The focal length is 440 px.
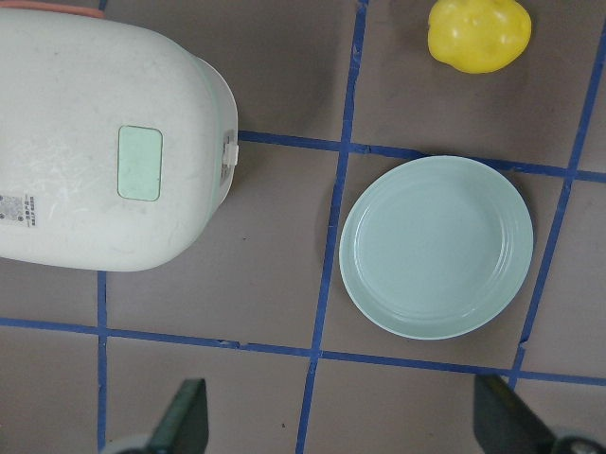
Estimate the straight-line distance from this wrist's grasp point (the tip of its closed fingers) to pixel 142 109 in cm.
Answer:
19.5

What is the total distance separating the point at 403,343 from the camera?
1.649 ft

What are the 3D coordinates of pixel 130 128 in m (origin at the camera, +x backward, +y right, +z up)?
(-0.260, -0.106, 0.057)

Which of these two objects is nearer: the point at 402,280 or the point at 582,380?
the point at 402,280

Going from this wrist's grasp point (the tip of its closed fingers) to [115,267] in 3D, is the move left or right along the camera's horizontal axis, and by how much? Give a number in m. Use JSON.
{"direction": "left", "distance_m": 0.140}

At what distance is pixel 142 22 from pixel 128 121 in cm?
21.0

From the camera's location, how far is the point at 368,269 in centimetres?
46.7

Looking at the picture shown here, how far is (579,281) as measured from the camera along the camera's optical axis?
0.482 m

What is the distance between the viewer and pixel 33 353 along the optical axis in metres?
0.508

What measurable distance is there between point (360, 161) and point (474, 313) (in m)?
0.210

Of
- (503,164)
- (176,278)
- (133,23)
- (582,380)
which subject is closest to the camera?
(133,23)

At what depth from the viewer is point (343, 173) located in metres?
0.453

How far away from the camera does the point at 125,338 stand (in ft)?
1.647

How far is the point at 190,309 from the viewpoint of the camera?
49.2cm

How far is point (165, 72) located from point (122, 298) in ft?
1.032

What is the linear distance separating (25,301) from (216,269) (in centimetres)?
22.2

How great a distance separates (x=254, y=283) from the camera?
1.588ft

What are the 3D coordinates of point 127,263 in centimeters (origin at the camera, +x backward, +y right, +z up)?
(-28.8, -11.9, -2.6)

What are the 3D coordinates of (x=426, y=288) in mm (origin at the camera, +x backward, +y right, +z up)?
(-477, 128, -70)

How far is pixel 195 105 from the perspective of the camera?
0.873 feet

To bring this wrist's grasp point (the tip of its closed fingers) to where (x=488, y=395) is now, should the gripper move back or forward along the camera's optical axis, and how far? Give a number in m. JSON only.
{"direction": "back", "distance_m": 0.024}

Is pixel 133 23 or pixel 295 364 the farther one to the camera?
pixel 295 364

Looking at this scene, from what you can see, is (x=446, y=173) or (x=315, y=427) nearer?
(x=446, y=173)

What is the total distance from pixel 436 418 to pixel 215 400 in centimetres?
26.8

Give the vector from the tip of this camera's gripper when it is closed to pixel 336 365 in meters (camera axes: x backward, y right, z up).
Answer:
(-0.351, 0.022, -0.105)

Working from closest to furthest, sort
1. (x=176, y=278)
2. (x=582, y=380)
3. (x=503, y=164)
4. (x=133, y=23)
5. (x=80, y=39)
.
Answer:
(x=80, y=39)
(x=133, y=23)
(x=503, y=164)
(x=176, y=278)
(x=582, y=380)

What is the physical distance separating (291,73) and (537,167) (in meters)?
0.269
